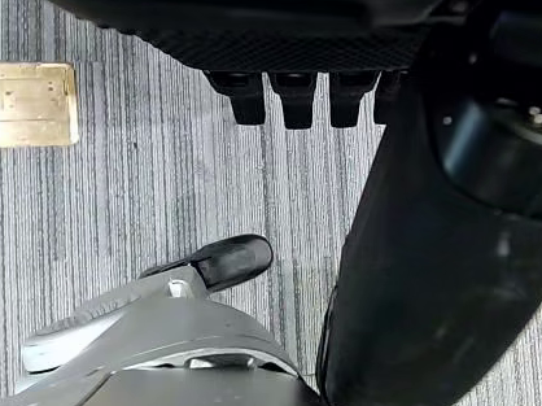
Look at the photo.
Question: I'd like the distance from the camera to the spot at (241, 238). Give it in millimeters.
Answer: roughly 608 millimeters

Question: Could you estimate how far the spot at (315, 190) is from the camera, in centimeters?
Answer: roughly 62.2 centimeters

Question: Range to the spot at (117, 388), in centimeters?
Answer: roughly 10.2 centimeters

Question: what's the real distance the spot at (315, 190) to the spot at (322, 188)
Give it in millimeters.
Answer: roughly 11 millimeters

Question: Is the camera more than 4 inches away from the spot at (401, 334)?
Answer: no

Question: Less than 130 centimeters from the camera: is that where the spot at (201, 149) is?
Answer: yes

